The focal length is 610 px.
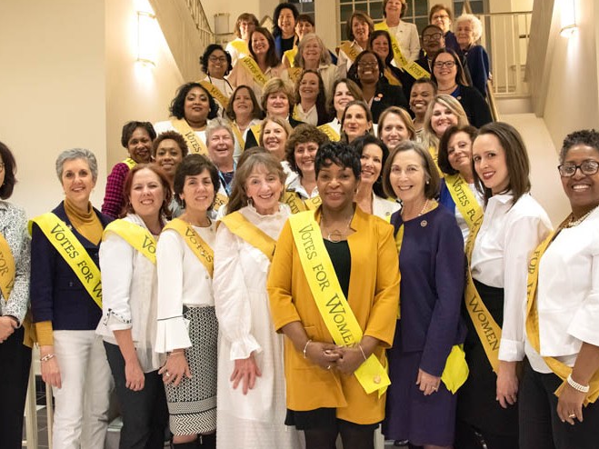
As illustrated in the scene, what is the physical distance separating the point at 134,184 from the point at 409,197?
3.87ft

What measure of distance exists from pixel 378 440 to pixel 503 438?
0.71 m

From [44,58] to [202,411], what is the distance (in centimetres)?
426

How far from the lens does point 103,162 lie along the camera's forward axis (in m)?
5.40

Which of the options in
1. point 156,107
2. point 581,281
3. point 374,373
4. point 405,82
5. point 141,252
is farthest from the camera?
point 156,107

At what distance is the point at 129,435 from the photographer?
245cm

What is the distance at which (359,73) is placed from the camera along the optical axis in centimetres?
455

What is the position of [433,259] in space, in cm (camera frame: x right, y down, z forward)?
(46, 12, 214)

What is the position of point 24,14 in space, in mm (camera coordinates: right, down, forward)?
(-2489, -1893, 5513)

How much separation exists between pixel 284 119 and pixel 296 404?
1994 mm

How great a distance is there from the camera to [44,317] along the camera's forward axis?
252 cm

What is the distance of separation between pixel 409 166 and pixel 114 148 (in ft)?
13.3

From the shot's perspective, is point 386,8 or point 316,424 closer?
point 316,424

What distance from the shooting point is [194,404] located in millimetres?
2392

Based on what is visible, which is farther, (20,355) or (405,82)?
(405,82)

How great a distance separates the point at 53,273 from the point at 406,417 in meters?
1.56

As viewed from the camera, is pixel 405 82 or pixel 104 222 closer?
pixel 104 222

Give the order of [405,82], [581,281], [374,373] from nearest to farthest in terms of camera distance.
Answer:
[581,281] → [374,373] → [405,82]

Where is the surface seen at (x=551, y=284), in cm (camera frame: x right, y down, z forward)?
(70, 17, 173)

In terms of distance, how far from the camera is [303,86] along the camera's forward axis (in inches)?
168

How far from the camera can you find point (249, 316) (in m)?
2.32

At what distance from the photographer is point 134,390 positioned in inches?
96.6

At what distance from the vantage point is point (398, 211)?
7.82ft
